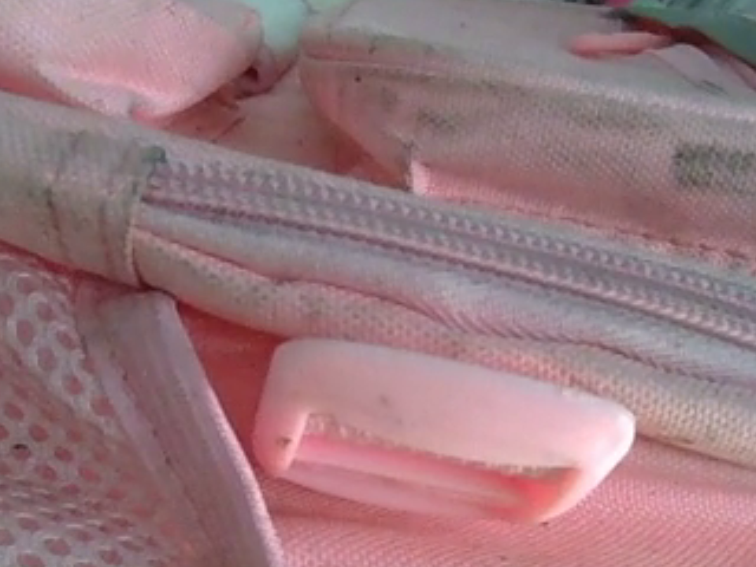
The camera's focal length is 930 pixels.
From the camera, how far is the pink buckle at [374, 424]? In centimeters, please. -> Maybe 8.5 centimeters.
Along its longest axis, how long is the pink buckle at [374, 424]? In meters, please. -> Roughly 0.033 meters at its longest.
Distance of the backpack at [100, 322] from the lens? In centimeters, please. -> Roughly 9.3 centimeters from the viewpoint.
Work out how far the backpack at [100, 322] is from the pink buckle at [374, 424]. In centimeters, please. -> It's about 3.0 centimeters.
